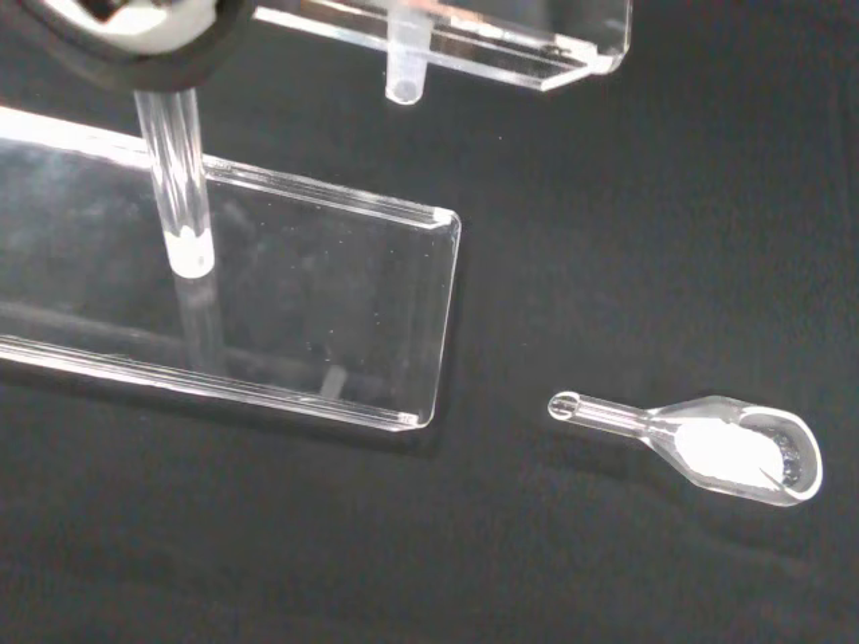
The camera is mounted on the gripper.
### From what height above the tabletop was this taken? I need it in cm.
28.9 centimetres.

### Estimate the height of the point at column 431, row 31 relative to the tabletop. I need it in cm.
17.9 centimetres.

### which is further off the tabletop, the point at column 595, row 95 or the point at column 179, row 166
The point at column 179, row 166.

